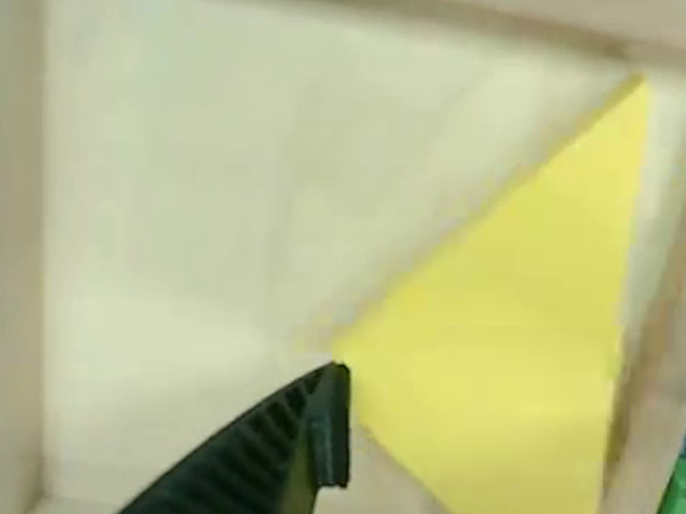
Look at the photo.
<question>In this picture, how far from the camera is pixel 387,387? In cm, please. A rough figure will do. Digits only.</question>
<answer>13</answer>
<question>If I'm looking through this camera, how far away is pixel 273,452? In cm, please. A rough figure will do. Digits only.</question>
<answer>10</answer>
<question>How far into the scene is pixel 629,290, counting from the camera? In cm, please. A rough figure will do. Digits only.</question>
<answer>12</answer>
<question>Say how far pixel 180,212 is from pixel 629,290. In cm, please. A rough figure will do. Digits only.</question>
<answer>7</answer>
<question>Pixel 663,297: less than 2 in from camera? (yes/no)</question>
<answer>no</answer>
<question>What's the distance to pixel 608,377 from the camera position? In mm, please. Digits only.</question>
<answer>119</answer>
